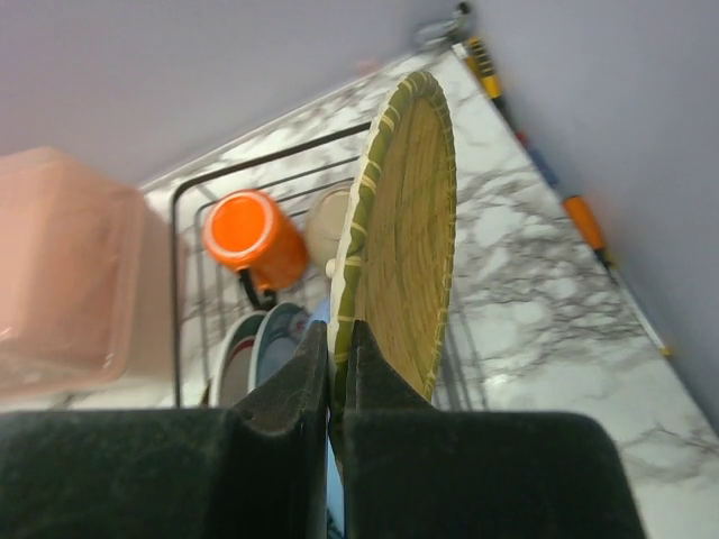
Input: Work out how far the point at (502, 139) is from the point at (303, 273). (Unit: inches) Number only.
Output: 11.1
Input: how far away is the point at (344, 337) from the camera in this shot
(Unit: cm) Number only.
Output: 11.8
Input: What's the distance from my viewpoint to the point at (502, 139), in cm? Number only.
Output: 51.6
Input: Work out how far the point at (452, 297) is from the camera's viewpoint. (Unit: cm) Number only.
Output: 46.8
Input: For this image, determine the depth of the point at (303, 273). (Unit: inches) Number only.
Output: 20.5
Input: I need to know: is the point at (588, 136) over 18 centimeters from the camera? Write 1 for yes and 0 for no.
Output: 1
